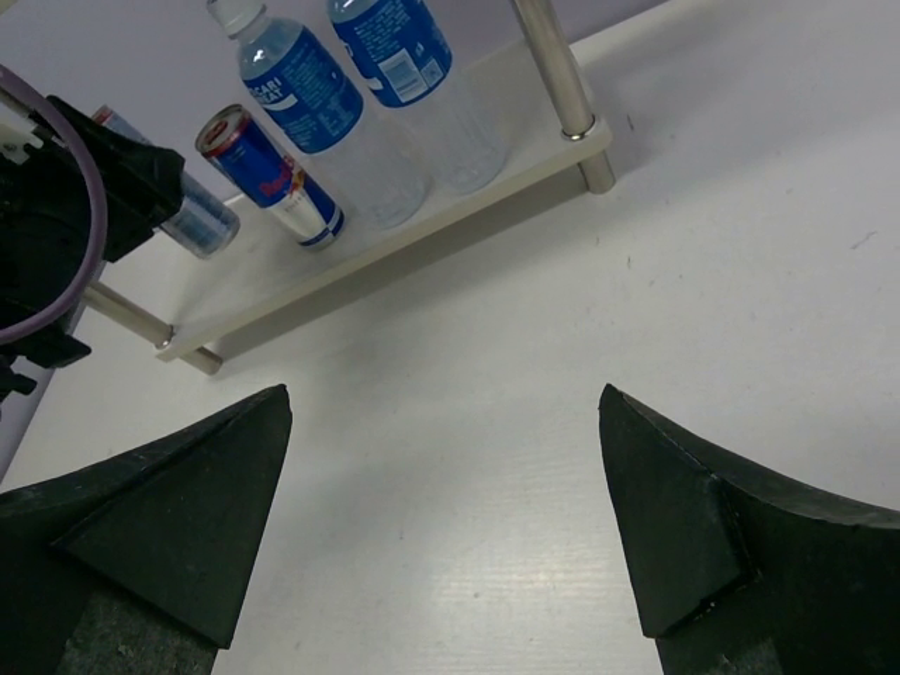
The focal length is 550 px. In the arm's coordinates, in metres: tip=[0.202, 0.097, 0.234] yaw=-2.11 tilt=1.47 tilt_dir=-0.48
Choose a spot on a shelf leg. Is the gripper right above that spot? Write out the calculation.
Shelf leg: at (539, 20)
Going straight down, the gripper lands at: (641, 559)
Gap right in the picture ≈ 0.021 m, ignoring height (the point only appears left of the landing spot because of the viewpoint)
Gap up in the picture ≈ 0.306 m
Picture right, in the arm's axes = (cos(yaw), sin(yaw)) = (cos(-2.11), sin(-2.11)) = (-0.513, -0.858)
Picture up, in the arm's axes = (-sin(yaw), cos(yaw)) = (0.858, -0.513)
Move = gap right × picture right + gap up × picture up = 0.021 × (-0.513, -0.858) + 0.306 × (0.858, -0.513) = (0.252, -0.175) m
New position = tip + move = (0.202, 0.097) + (0.252, -0.175) = (0.454, -0.078) m
Distance to move = √(0.252² + (-0.175)²) = 0.307 m
Lined up (within 0.02 m)? 0.307 ≥ 0.02, so no
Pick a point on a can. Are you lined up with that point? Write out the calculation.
Can: at (232, 139)
Going straight down, the gripper lands at: (641, 559)
Gap right in the picture ≈ -0.223 m
Gap up in the picture ≈ 0.293 m
Picture right, in the arm's axes = (cos(yaw), sin(yaw)) = (cos(-2.11), sin(-2.11)) = (-0.513, -0.858)
Picture up, in the arm's axes = (-sin(yaw), cos(yaw)) = (0.858, -0.513)
Move = gap right × picture right + gap up × picture up = -0.223 × (-0.513, -0.858) + 0.293 × (0.858, -0.513) = (0.366, 0.041) m
New position = tip + move = (0.202, 0.097) + (0.366, 0.041) = (0.568, 0.138) m
Distance to move = √(0.366² + 0.041²) = 0.368 m
Lined up (within 0.02 m)? 0.368 ≥ 0.02, so no
